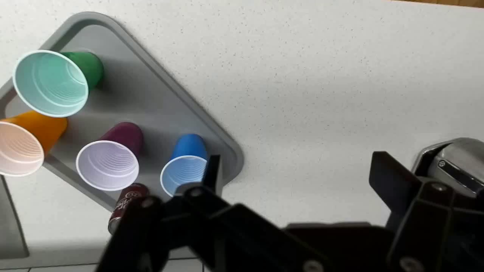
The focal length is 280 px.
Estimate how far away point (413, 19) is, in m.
0.521
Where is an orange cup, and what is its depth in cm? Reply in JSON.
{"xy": [32, 130], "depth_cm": 40.7}
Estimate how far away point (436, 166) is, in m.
0.629
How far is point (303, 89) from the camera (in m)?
0.553
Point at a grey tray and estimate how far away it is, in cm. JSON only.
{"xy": [138, 96], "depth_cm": 51.4}
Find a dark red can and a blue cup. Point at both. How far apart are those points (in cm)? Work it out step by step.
Dark red can: at (141, 190), depth ~ 57.8 cm
Blue cup: at (183, 170), depth ~ 50.9 cm
Difference in the image plane ~ 11.5 cm
Depth difference = 57.8 - 50.9 = 6.9 cm
Distance = sqrt(difference in the image plane**2 + depth difference**2) = sqrt(11.5**2 + 6.9**2) = 13.4 cm
